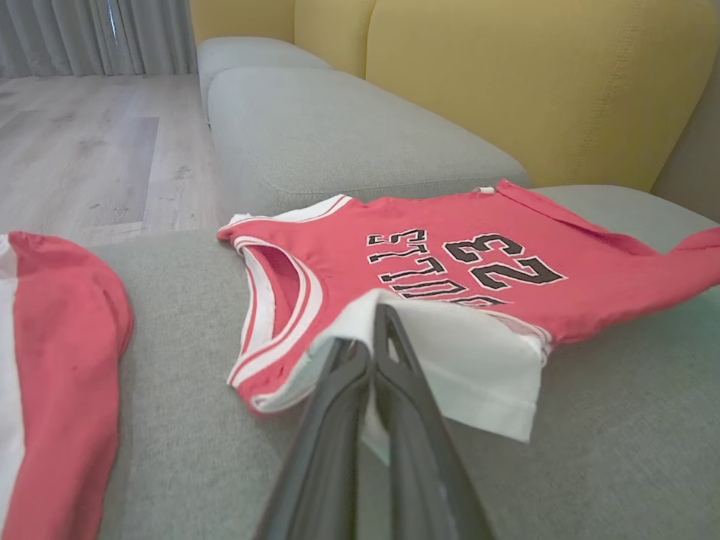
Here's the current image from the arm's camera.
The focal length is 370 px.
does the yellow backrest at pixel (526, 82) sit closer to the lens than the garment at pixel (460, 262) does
Nope
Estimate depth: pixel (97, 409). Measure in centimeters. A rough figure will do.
18 centimeters from the camera.
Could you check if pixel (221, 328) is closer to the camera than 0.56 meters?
Yep
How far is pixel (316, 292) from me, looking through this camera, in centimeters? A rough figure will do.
That's 28 centimeters.
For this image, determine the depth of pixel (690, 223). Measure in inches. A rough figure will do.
Looks like 19 inches.
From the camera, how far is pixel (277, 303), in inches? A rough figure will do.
11 inches or so.
